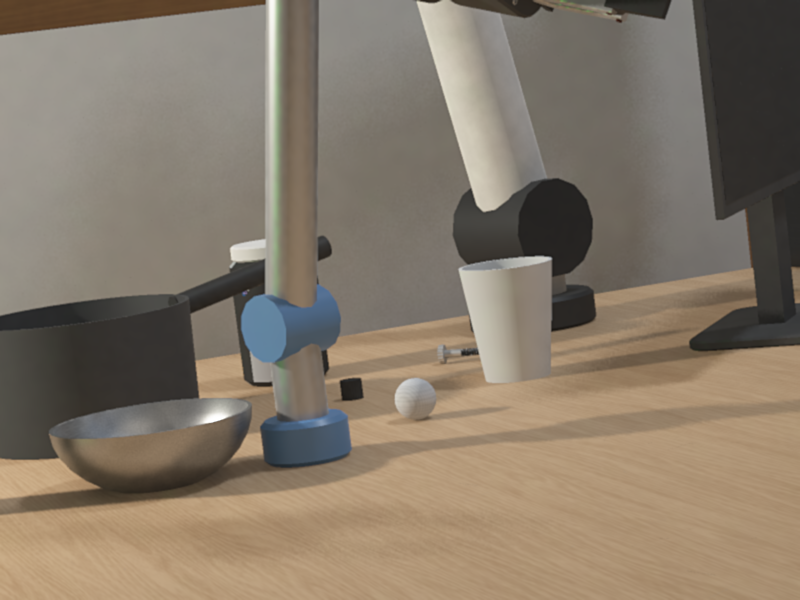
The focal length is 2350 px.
From the viewpoint of this photo, the spot at <137, 298> is 2.2 m away.
From the viewpoint of this photo, the spot at <178, 406> is 1.9 m away.
From the viewpoint of this photo, the pot located at <103, 357> is 2.0 m away.
From the viewpoint of this photo, the cap located at <351, 389> is 2.2 m away.
From the viewpoint of this photo, the spot at <516, 378> is 2.1 m away.
From the viewpoint of this photo, the ball located at <415, 398> is 2.0 m away.
Between the cup located at <511, 316> and the spot at <62, 89>, the one that lies farther from the camera is the spot at <62, 89>.
The picture puts the spot at <611, 5> at a depth of 1.6 m.
